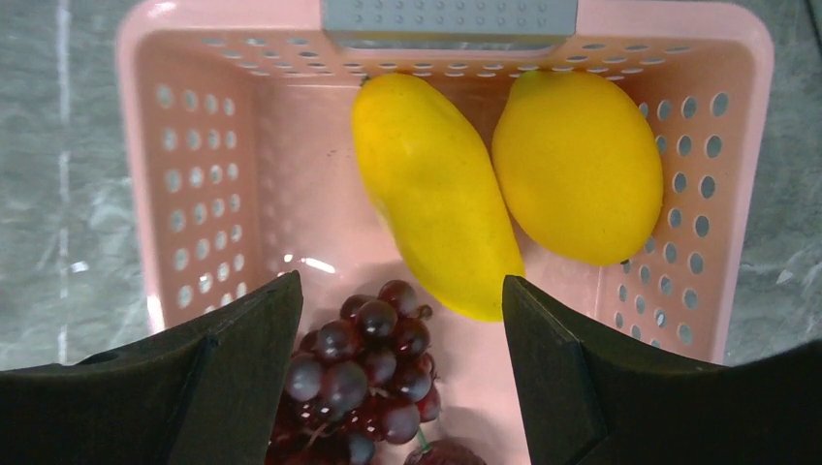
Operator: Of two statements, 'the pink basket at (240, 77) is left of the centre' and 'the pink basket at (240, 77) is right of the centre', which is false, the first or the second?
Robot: the second
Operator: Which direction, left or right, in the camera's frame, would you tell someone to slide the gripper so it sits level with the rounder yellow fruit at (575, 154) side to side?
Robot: right
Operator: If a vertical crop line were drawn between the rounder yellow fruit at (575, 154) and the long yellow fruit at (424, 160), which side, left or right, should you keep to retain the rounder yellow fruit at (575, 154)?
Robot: right
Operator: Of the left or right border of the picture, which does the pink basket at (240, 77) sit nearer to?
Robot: left
